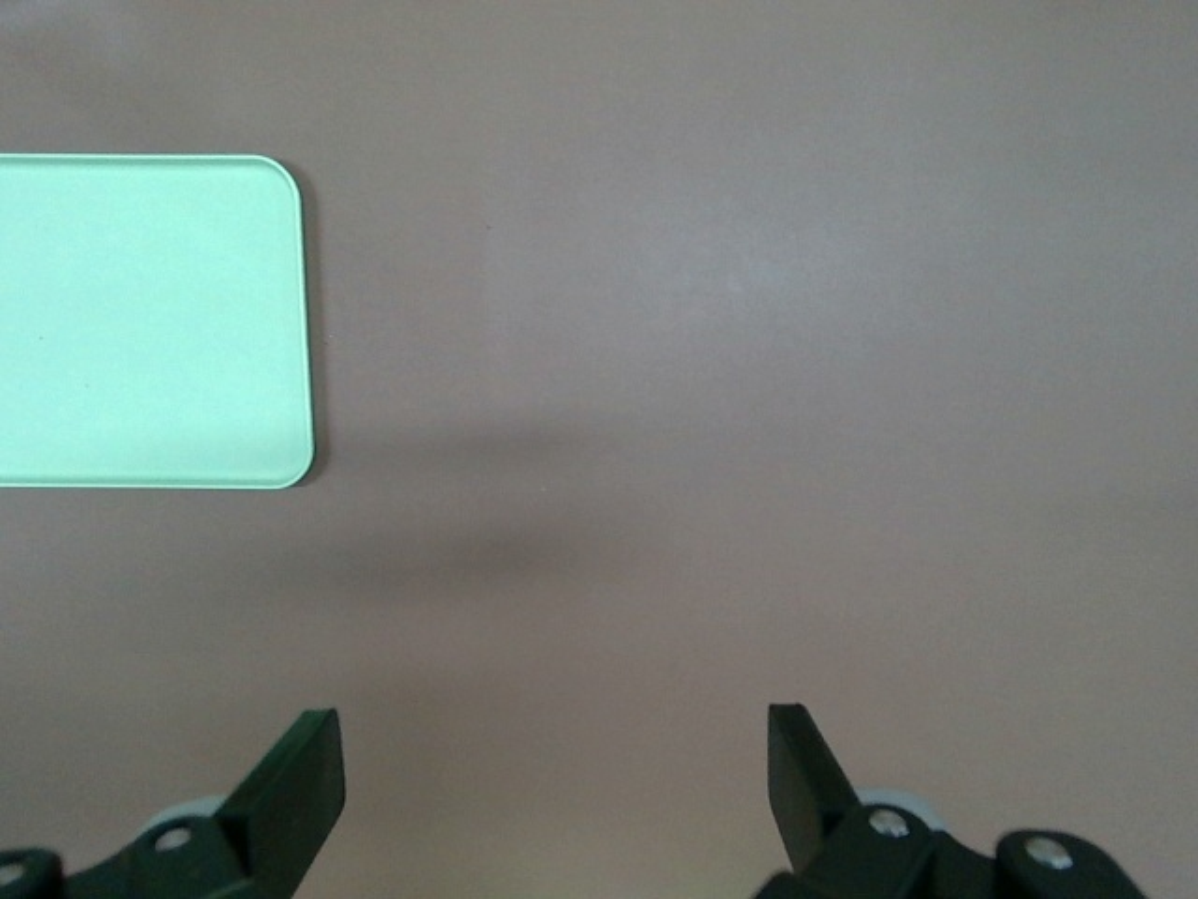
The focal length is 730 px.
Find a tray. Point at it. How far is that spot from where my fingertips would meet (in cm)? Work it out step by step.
Where the fingertips would meet: pixel (556, 716), depth: about 16.4 cm
Tray: pixel (156, 313), depth: about 58.8 cm
Ahead = object depth - fingertip depth = 58.8 - 16.4 = 42.4 cm
Right of the fingertips: about -35.6 cm
Down from the fingertips: about -17.3 cm
Distance = sqrt(ahead^2 + right^2 + down^2) = sqrt(42.4^2 + (-35.6)^2 + (-17.3)^2) = 58.0 cm
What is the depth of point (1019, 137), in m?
0.55
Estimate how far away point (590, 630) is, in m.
0.63
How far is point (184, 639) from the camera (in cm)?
63.6
